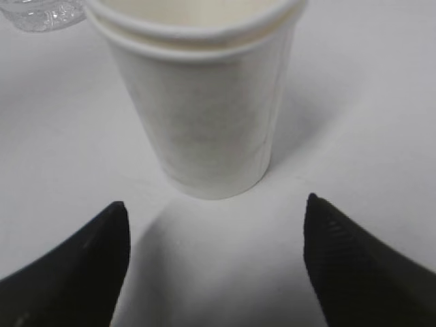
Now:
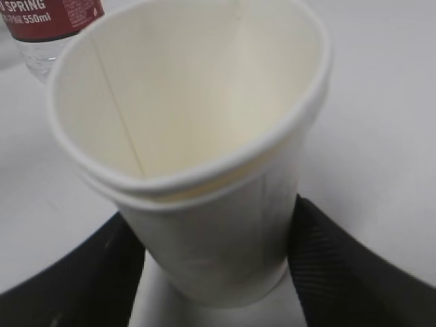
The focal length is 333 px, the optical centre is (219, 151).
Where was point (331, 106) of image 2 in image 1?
[293, 41]
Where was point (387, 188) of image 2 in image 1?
[341, 100]
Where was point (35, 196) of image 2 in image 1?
[34, 128]
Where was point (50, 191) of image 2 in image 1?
[48, 123]
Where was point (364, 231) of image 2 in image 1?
[324, 131]
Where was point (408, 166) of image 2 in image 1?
[357, 83]
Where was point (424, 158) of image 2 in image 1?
[369, 76]
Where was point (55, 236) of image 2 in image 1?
[62, 157]
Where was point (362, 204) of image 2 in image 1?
[322, 112]
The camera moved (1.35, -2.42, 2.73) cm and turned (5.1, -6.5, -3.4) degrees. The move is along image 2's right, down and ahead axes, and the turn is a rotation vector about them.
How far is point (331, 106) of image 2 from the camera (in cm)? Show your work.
Match in image 1: (293, 41)
Lens distortion: small
Without the rotation = (293, 41) rotated by (-5.1, 6.5, 3.4) degrees = (337, 76)
Parallax in y = 76 - 106 = -30 px
Pixels from centre = 76 - 151 = -75 px
Depth = (focal length * move down - pixels from centre * move ahead) / parallax = (333 * (-2.42) - (-75) * 2.73) / (-30) = (-805.86 - (-204.75)) / (-30) = -601.11 / (-30) = 20.0 cm
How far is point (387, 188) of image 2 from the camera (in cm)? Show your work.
Match in image 1: (341, 100)
Lens distortion: small
Without the rotation = (341, 100) rotated by (-5.1, 6.5, 3.4) degrees = (387, 137)
Parallax in y = 137 - 188 = -51 px
Pixels from centre = 137 - 151 = -14 px
Depth = (focal length * move down - pixels from centre * move ahead) / parallax = (333 * (-2.42) - (-14) * 2.73) / (-51) = (-805.86 - (-38.22)) / (-51) = -767.64 / (-51) = 15.1 cm
